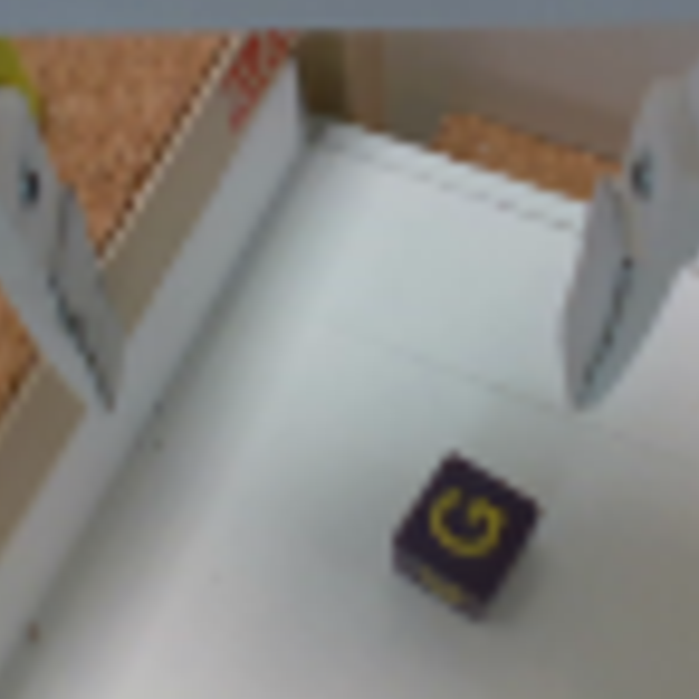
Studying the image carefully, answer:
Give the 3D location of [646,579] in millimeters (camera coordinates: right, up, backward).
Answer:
(98, -76, -332)

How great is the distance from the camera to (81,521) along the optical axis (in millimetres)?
341

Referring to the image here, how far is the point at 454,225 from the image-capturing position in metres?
0.40

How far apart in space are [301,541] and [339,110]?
199 millimetres

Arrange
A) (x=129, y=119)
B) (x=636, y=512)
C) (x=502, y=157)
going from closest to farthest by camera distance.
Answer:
(x=129, y=119) < (x=636, y=512) < (x=502, y=157)

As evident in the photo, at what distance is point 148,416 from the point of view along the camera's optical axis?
1.183ft

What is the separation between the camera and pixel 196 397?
0.37m

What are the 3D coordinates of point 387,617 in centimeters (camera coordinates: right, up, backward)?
(1.3, -8.8, -33.1)

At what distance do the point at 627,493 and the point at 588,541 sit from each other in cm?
2.2

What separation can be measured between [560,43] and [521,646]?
29.2cm

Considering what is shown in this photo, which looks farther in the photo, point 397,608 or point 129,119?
point 397,608

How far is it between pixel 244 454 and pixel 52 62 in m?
0.14

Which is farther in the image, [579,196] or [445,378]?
[579,196]

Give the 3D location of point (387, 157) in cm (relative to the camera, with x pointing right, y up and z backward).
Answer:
(1.6, 7.9, -41.2)

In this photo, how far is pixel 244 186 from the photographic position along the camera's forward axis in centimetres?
37.0

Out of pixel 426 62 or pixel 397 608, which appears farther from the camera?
pixel 426 62

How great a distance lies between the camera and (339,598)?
0.33 metres

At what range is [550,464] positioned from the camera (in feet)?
1.15

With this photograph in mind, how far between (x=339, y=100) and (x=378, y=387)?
5.62 inches

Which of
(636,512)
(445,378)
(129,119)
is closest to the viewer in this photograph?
(129,119)

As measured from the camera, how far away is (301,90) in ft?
1.47

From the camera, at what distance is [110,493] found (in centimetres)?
35.1

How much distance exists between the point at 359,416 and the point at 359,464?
1.8cm
